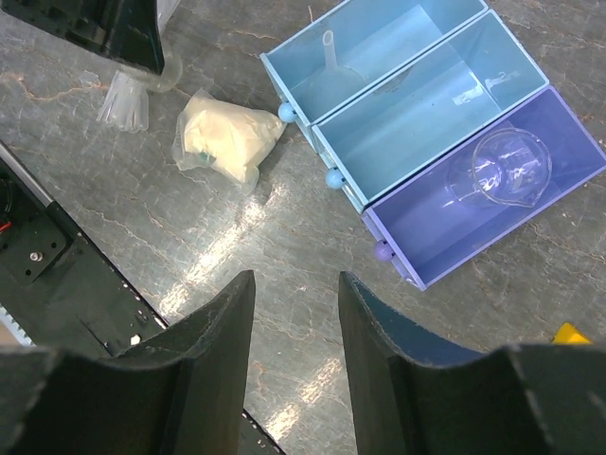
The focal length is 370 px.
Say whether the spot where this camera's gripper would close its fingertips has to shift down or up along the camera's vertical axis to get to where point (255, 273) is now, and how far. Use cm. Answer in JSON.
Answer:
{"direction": "down", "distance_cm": 2.4}

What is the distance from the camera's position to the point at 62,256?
389mm

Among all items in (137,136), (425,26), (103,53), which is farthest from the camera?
(137,136)

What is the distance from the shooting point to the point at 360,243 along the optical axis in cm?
35.6

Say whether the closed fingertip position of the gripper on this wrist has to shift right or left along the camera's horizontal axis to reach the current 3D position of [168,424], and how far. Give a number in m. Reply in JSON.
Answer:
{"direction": "left", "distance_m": 0.019}

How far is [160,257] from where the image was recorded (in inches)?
14.91

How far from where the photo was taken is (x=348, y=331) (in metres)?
0.116

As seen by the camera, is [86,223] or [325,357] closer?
[325,357]

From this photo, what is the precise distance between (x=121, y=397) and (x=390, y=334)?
0.192 ft

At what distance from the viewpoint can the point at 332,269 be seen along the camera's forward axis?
0.357 meters

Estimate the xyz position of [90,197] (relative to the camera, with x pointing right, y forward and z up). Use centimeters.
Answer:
(-22.5, 39.3, 3.3)

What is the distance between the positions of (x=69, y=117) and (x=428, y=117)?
379 millimetres

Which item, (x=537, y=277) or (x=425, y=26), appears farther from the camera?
(x=425, y=26)

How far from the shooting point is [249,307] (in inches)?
5.17

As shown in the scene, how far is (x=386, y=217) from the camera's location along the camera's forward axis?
0.351 meters

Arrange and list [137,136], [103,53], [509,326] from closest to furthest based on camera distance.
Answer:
[103,53]
[509,326]
[137,136]

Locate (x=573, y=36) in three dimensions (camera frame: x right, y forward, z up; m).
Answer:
(0.256, 0.345, 0.180)

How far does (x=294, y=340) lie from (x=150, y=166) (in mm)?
232

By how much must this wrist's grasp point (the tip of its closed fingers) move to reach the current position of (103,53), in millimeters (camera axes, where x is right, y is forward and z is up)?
(-122, 81, 130)

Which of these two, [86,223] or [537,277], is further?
[86,223]

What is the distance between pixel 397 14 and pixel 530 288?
0.940 ft

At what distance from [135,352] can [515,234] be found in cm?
35.3

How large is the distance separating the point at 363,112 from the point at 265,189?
0.391ft

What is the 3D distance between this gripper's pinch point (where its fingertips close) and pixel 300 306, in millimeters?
217

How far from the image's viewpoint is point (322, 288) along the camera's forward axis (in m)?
0.357

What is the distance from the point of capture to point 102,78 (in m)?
0.400

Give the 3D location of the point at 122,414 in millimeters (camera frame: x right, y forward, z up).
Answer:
(-22, 45, -23)
